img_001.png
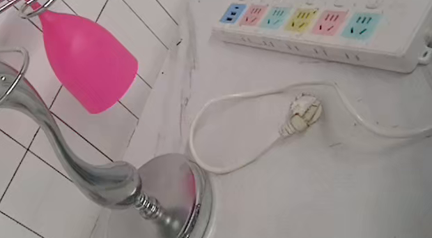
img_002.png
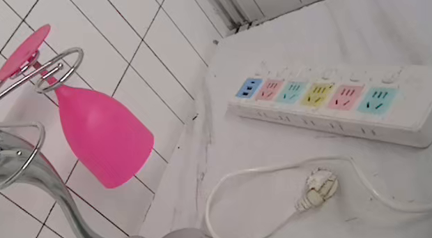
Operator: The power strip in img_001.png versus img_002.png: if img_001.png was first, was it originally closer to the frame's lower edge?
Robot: no
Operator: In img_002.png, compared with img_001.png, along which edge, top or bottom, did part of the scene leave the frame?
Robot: bottom
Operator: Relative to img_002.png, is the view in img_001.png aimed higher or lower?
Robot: lower
